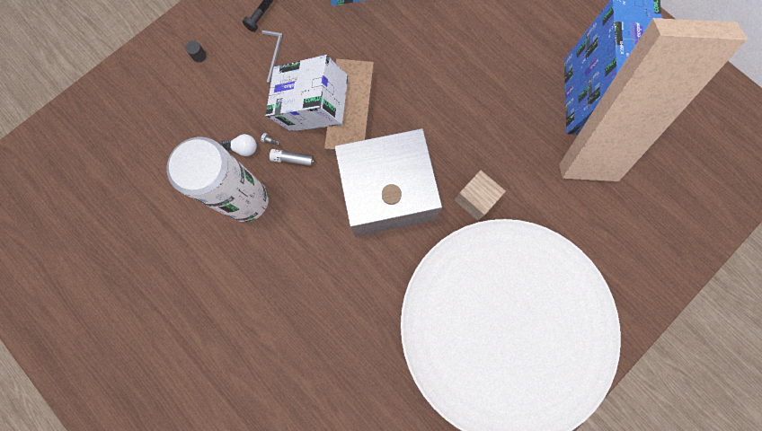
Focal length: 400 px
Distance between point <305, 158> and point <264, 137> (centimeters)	6 cm
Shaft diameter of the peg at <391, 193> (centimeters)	2 cm
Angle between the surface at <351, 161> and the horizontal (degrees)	0°
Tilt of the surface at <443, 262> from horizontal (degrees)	22°
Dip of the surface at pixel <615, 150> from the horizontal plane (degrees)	71°
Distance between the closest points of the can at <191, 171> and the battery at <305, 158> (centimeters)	3 cm
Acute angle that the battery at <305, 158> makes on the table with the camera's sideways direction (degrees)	10°
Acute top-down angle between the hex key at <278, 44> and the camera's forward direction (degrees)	12°
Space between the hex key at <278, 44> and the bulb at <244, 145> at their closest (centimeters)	8 cm
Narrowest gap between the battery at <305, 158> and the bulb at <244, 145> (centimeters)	2 cm
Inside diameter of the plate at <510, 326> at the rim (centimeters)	23 cm
